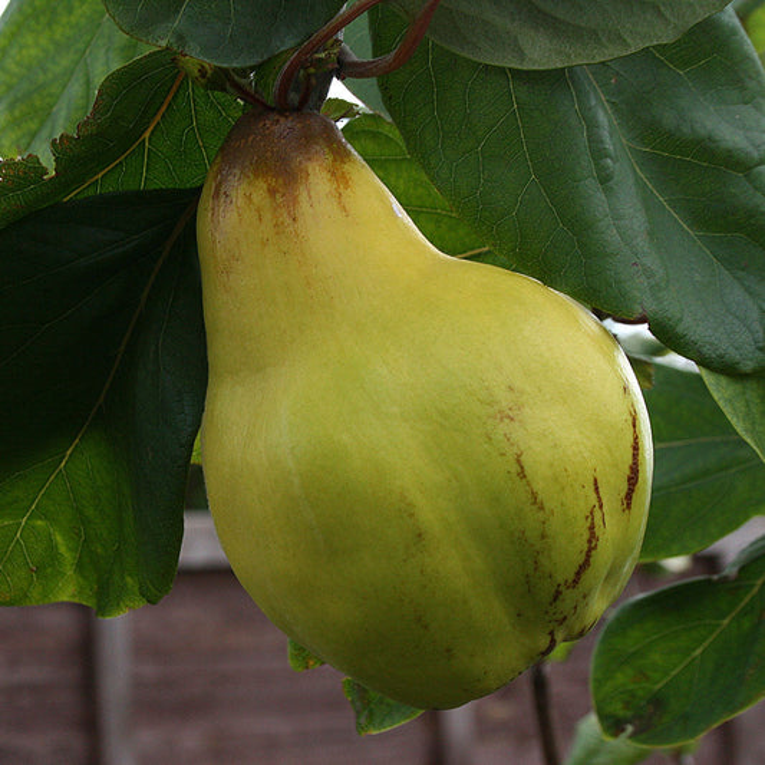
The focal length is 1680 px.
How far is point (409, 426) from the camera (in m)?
0.294
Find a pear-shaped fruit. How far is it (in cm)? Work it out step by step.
Location: (405, 429)
Opposite edges: (233, 132), (538, 658)
Size in the image = √((538 - 233)² + (658 - 132)²) = 608 px
Real size ≈ 11.0 cm
Depth = focal length × real size / size in the image = 1680 × 11.0 / 608 = 30.4 cm
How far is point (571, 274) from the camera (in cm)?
33.5
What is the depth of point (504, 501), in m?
0.295
